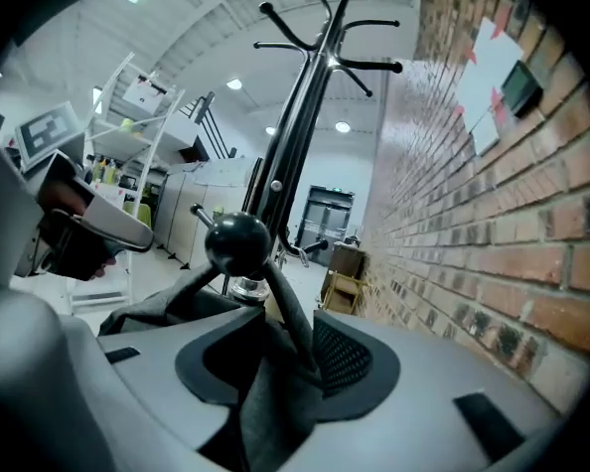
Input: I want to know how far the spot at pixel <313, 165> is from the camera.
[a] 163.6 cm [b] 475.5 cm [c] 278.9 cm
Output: b
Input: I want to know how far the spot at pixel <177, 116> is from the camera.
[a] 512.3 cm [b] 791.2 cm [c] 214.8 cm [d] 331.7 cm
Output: c
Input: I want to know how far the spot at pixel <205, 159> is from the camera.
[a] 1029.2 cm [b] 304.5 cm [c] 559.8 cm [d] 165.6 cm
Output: b
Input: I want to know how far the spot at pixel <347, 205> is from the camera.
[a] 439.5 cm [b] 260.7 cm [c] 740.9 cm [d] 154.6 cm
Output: a
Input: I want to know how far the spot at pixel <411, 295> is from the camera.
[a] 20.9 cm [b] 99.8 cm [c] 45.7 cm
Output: c
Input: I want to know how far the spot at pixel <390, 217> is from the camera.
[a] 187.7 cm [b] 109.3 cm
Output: b
